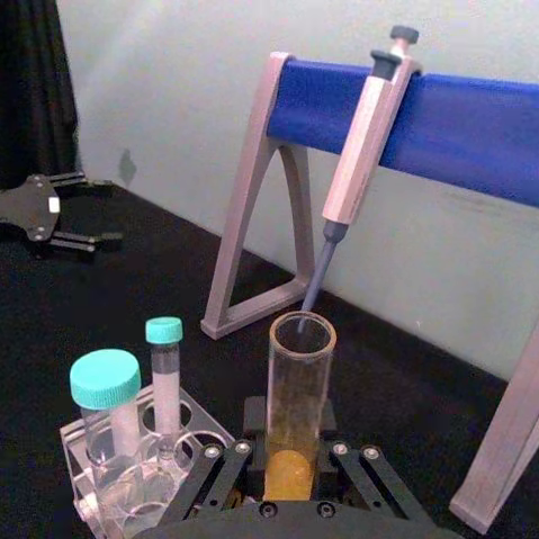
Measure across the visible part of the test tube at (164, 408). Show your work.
True span ≈ 8.4 cm
Edge pixels: (164, 317), (164, 459)
Span in pixels = 459 - 317 = 142 px
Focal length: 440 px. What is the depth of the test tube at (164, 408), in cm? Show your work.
Distance = focal length · true span / span in pixels = 440 · 8.4 / 142 = 26.0 cm
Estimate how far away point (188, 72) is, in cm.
64.3
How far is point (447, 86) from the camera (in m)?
0.291
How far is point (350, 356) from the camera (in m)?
0.450
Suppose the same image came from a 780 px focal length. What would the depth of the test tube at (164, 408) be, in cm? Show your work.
Distance = focal length · true span / span in pixels = 780 · 8.4 / 142 = 46.1 cm
